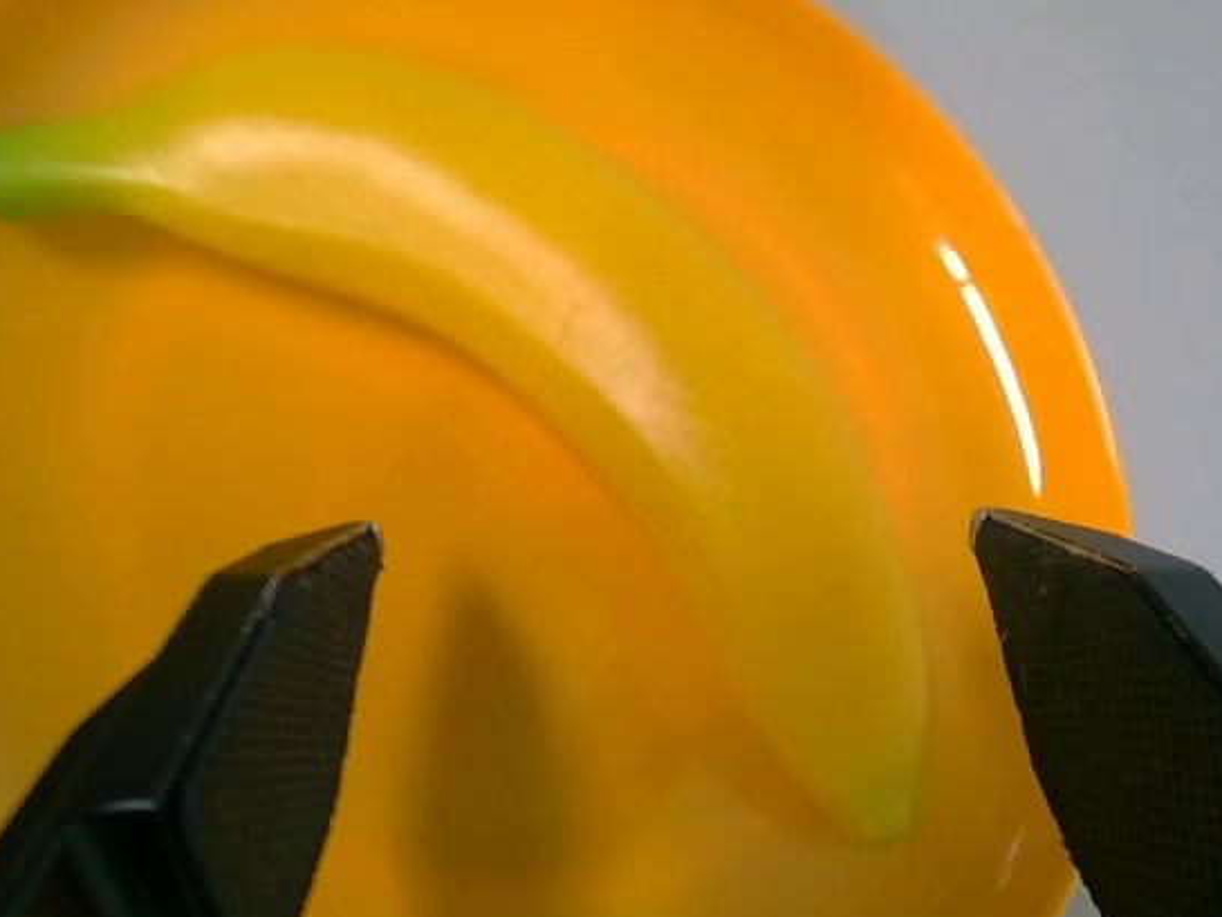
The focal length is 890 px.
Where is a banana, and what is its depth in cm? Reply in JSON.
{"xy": [362, 176], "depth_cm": 12.0}
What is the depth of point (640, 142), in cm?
15.9
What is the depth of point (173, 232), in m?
0.122
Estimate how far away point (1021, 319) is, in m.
0.161
